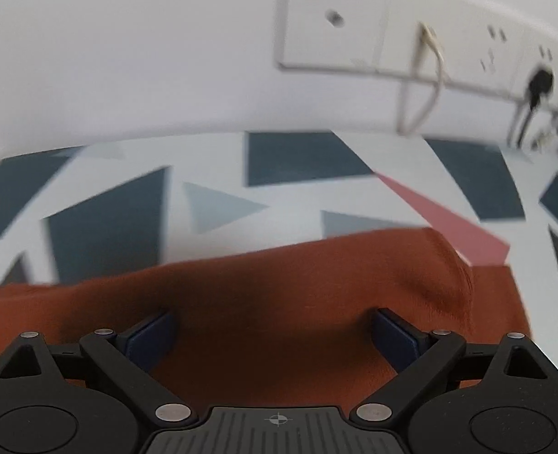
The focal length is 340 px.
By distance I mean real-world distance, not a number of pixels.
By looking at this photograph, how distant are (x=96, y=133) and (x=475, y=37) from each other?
0.383 m

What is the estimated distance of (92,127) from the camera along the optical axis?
28.9cm

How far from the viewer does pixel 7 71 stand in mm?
223

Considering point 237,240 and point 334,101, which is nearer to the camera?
point 237,240

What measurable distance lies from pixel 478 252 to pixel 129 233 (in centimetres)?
25.9

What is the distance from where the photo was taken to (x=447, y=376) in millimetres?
75

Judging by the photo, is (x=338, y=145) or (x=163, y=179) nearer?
(x=163, y=179)

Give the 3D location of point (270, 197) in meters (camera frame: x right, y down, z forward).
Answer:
(-0.006, -0.022, 0.255)

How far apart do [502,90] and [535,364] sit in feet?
1.169

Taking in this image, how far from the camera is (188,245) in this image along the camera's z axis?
22.1cm

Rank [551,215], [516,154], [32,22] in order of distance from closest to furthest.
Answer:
[32,22]
[551,215]
[516,154]

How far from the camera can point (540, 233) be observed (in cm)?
25.7

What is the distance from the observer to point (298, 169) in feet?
0.918

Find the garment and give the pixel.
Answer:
[290,292]

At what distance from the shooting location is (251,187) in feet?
0.854

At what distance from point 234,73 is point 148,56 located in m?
0.077

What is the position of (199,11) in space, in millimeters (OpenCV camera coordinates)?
(-63, -171, 230)

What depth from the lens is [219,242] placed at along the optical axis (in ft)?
0.735
